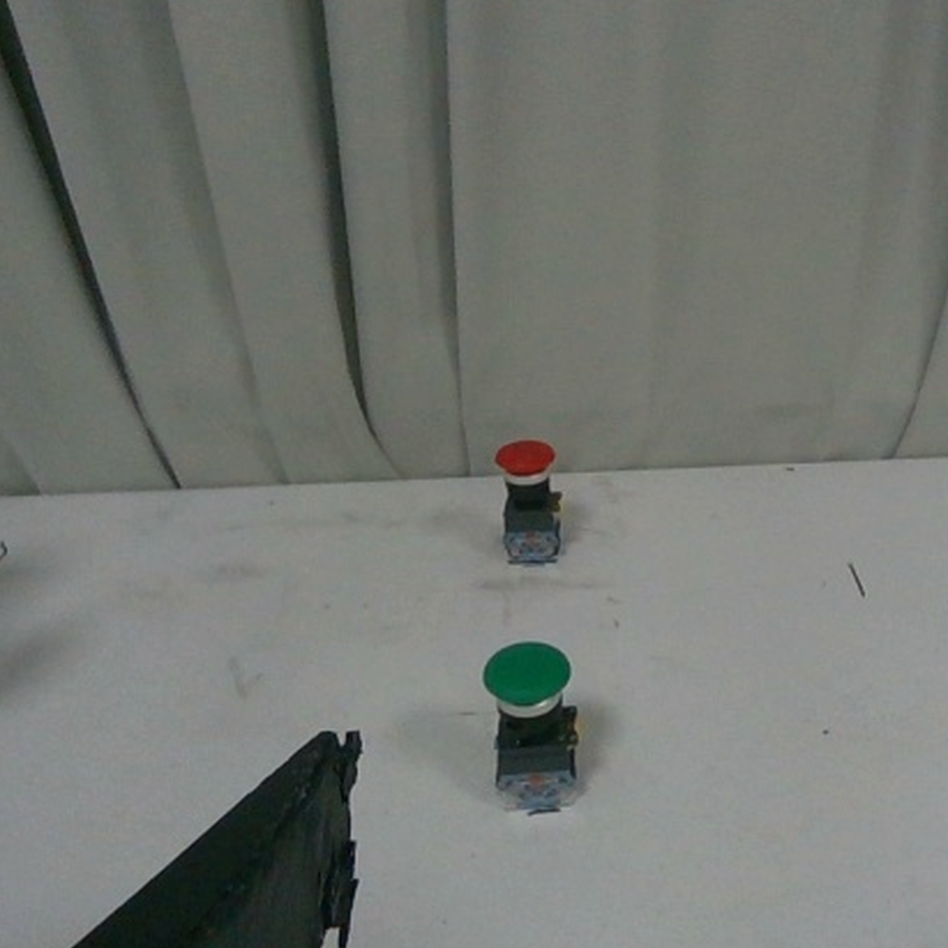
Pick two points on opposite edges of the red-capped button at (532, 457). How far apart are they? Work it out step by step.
Actual size ~ 3.6 cm
Edges: (497, 457), (554, 457)
Size in pixels = 554 - 497 = 57 px
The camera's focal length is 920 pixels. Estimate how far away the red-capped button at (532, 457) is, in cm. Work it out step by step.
Distance from the camera = focal length * actual size / size in pixels = 920 * 3.6 / 57 = 58.1 cm
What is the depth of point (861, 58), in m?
0.54
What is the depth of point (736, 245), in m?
0.60
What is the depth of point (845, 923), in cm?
37.0
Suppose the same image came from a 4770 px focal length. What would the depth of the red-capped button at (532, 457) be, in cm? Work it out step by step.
Distance from the camera = focal length * actual size / size in pixels = 4770 * 3.6 / 57 = 301.3 cm
